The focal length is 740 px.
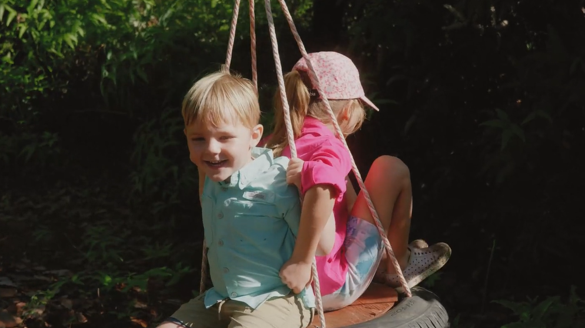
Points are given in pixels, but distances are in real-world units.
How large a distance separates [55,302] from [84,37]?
3.22m

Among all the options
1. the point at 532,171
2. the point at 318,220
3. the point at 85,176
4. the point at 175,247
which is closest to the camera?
the point at 318,220

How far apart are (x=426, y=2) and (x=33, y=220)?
3.86 m

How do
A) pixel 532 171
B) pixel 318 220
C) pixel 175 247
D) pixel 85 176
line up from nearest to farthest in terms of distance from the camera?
pixel 318 220 < pixel 532 171 < pixel 175 247 < pixel 85 176

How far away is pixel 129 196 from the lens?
6.65 meters

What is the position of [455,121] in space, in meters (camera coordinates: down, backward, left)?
(-0.29, -4.99, -1.10)

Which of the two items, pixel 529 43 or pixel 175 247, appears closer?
pixel 529 43

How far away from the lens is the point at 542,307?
386 cm

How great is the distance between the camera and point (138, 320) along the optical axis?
4.75m

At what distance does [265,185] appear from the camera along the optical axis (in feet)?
8.88

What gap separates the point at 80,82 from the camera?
7.44 meters

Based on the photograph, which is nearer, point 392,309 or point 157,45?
point 392,309

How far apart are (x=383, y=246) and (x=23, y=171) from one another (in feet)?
17.2

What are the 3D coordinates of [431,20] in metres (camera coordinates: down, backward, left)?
(-0.97, -5.00, -0.93)

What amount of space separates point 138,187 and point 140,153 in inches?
14.4

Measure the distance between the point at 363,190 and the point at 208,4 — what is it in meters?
4.37

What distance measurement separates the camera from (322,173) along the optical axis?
8.48 feet

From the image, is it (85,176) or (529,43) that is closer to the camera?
(529,43)

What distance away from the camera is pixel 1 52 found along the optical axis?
7.45m

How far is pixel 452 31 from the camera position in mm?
4938

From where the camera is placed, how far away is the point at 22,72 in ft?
24.0

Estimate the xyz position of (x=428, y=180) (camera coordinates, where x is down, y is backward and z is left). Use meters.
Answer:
(0.12, -5.12, -0.94)

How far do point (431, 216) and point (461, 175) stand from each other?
0.34 metres
